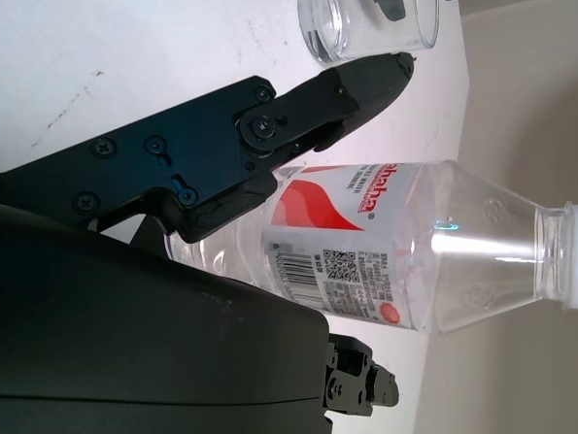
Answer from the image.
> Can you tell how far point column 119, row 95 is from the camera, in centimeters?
15.9 centimeters
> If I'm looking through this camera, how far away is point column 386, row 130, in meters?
0.423 meters
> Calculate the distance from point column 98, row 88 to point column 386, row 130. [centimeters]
33.1 centimeters
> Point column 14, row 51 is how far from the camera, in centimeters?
12.8 centimeters
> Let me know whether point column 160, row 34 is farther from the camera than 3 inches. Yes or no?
Yes
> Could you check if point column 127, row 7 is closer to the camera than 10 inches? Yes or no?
Yes
